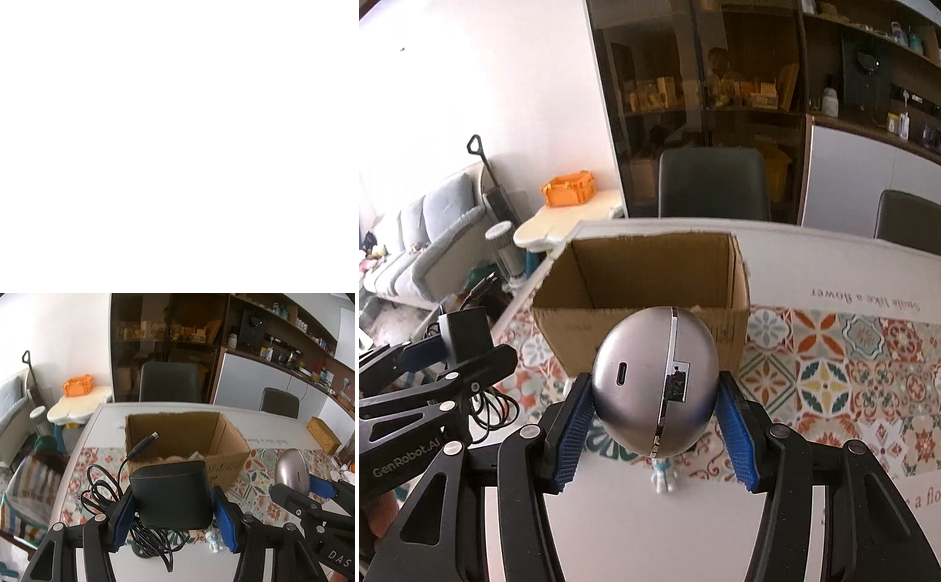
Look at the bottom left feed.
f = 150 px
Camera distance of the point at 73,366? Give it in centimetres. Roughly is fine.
around 125 cm
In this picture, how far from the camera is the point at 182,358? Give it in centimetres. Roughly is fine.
around 119 cm
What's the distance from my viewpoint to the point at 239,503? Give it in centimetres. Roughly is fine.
around 36 cm
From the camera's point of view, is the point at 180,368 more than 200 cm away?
no
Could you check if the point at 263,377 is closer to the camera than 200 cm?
yes
